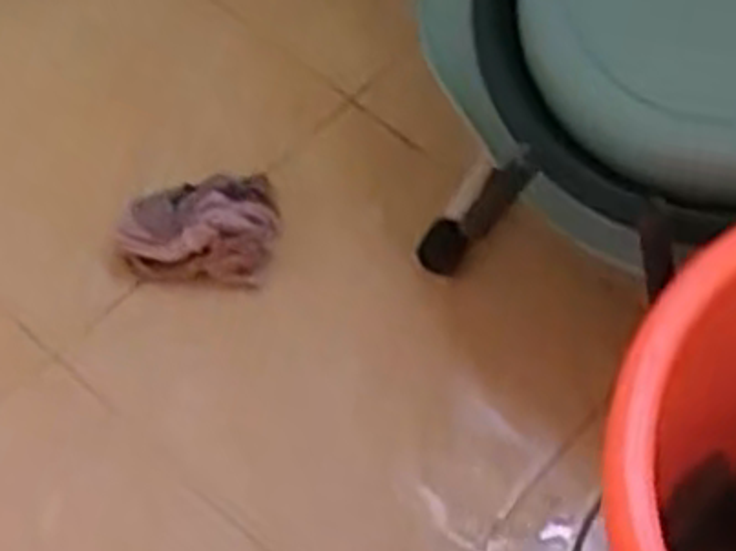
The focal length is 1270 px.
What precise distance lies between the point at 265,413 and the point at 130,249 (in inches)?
5.83

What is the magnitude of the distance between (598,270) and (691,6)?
0.224m

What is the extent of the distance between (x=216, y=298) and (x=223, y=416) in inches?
3.55

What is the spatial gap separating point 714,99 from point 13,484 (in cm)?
49.2

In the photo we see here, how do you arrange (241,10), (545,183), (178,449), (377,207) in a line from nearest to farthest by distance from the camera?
(545,183), (178,449), (377,207), (241,10)

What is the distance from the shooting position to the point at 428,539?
815 millimetres

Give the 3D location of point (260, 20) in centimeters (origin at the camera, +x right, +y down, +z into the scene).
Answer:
(-8.8, -20.7, 102.6)

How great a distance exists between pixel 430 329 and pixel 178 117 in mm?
277

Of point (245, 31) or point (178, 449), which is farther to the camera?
point (245, 31)

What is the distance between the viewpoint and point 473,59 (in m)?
0.773

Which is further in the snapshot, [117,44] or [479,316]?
[117,44]

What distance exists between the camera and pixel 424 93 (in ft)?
3.172

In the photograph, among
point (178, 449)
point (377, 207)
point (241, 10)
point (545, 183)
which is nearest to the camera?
point (545, 183)

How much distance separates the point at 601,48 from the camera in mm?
731

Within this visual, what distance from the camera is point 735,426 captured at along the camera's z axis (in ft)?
2.450

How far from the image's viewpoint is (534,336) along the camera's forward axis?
0.884m

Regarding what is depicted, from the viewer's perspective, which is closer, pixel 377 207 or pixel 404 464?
pixel 404 464

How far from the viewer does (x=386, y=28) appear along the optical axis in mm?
994

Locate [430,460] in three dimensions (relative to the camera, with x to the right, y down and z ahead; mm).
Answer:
(41, 123, 847)

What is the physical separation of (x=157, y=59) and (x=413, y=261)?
28.8 centimetres

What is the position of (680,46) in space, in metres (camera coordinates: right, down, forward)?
(0.181, -0.133, 0.726)

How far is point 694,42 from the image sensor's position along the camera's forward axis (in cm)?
72.7

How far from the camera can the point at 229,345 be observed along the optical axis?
0.890 meters
